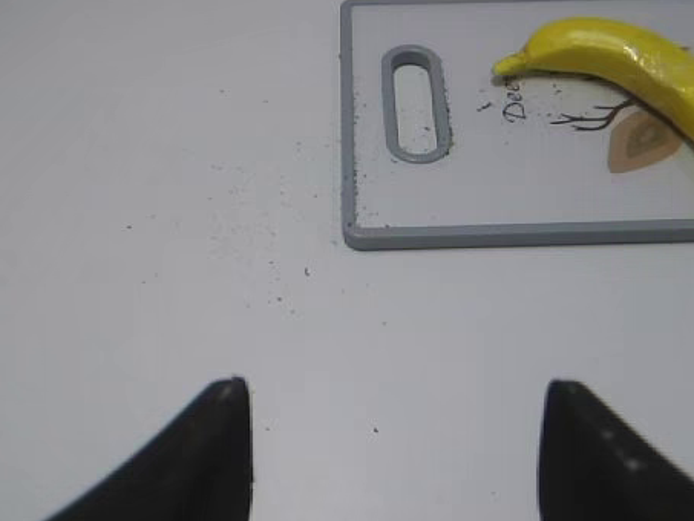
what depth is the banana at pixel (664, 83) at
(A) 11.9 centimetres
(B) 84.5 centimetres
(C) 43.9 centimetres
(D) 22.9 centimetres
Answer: C
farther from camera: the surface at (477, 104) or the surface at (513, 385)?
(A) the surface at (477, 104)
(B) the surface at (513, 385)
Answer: A
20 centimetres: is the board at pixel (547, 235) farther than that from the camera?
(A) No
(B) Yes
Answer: B
